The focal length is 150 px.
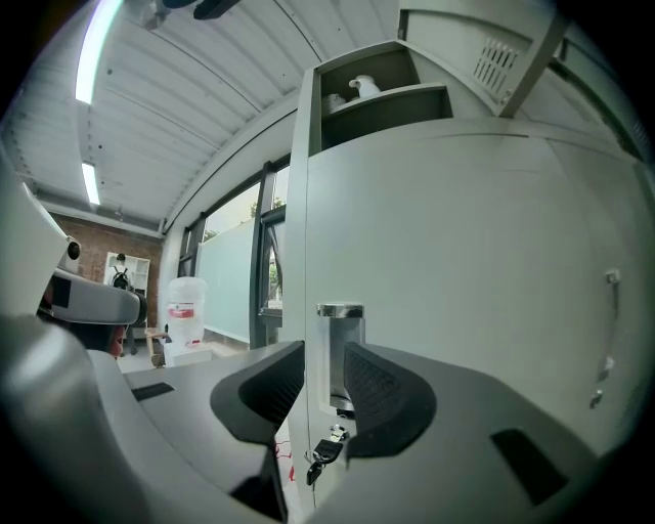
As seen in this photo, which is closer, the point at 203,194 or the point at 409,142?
the point at 409,142

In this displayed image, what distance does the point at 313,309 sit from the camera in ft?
0.454

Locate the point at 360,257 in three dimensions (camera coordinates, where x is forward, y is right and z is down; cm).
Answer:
(12.6, 3.1, -0.7)

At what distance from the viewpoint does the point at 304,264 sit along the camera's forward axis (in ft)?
0.494

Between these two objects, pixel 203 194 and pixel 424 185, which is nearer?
pixel 424 185

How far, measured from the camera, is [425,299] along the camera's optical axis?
9.8 centimetres

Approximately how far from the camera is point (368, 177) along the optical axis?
0.132 metres

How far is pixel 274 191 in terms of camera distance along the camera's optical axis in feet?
4.761

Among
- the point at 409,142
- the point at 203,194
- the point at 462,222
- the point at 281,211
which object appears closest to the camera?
the point at 462,222

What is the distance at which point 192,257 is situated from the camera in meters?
2.142

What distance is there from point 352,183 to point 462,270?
120 mm

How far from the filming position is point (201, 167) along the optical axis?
62.84 inches

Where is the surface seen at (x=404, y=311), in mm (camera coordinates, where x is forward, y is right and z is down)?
(103, 60, 33)

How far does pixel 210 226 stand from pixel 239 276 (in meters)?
1.360

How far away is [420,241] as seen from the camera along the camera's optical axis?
0.344 ft

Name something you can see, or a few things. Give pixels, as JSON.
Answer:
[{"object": "chrome door handle", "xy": [338, 352]}, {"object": "small key", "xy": [324, 451]}]

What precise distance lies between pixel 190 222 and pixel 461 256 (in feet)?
12.219

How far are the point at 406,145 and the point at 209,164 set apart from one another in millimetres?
2336
